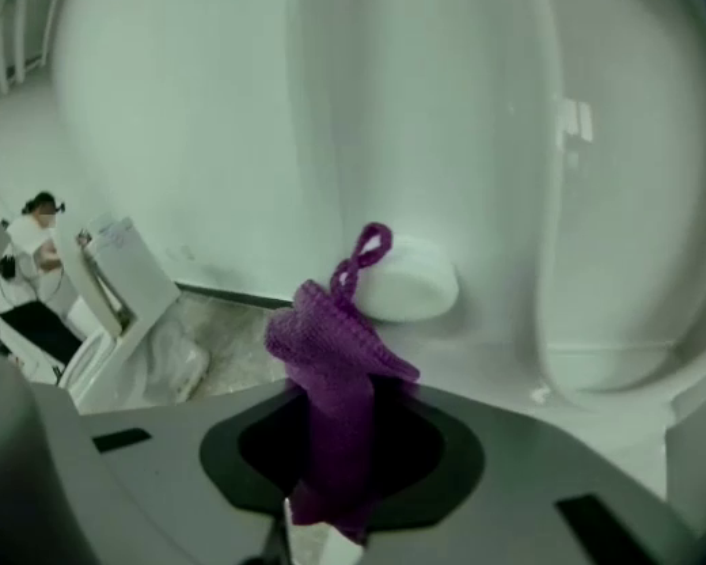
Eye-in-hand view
How far back from the lens is pixel (215, 189)? Roughly is fine. -> Pixel (215, 189) sits about 597 mm away.
Find the purple cloth. Give the pixel, then the depth in millimeters. Answer "can't see it" if you can't see it. -> (334, 367), 93 mm
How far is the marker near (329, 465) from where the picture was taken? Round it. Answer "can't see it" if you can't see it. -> can't see it
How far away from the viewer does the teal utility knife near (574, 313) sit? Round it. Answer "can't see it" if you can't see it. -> can't see it
